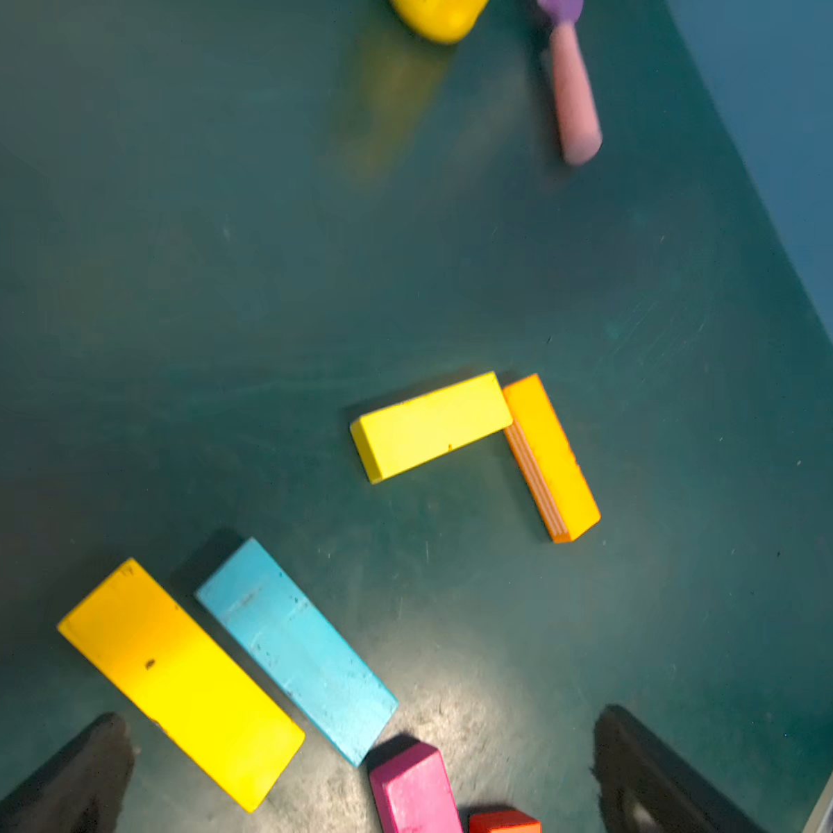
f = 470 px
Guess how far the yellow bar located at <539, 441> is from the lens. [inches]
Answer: 9.8
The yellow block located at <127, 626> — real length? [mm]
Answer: 89
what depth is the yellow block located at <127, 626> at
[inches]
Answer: 6.2
